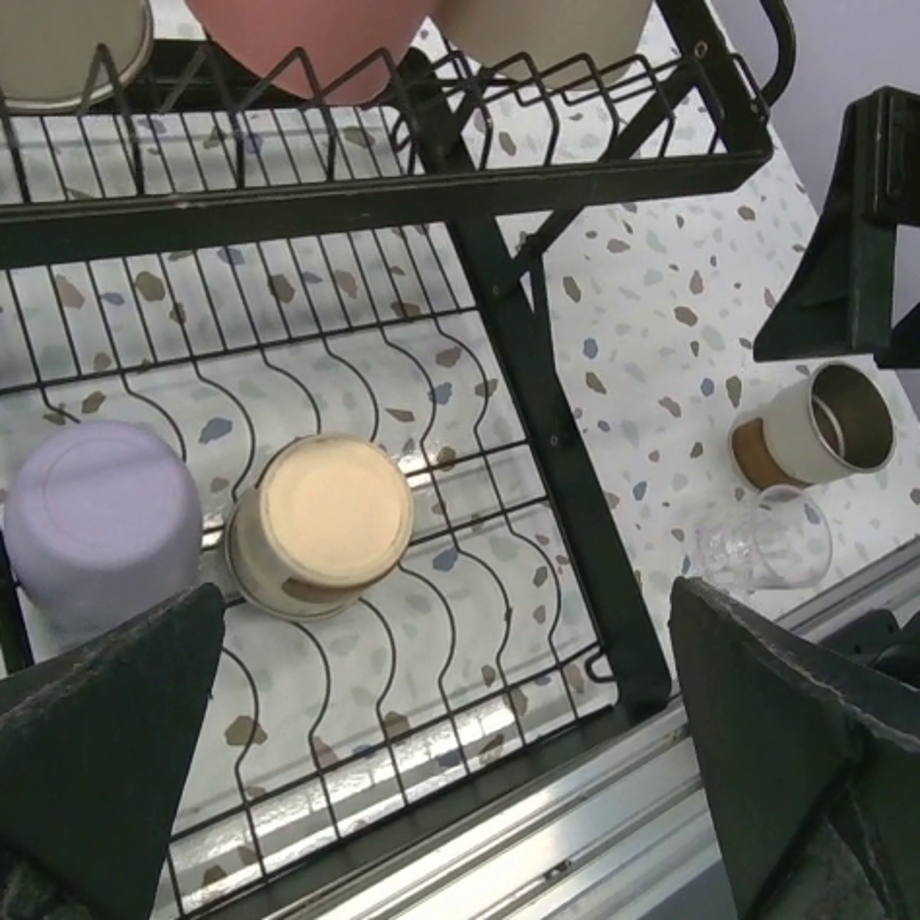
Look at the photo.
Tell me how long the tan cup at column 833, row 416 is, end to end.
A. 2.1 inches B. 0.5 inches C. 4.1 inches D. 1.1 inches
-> C
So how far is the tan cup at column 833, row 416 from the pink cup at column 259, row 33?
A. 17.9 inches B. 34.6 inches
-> A
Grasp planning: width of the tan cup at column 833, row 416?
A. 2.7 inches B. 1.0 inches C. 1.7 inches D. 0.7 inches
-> A
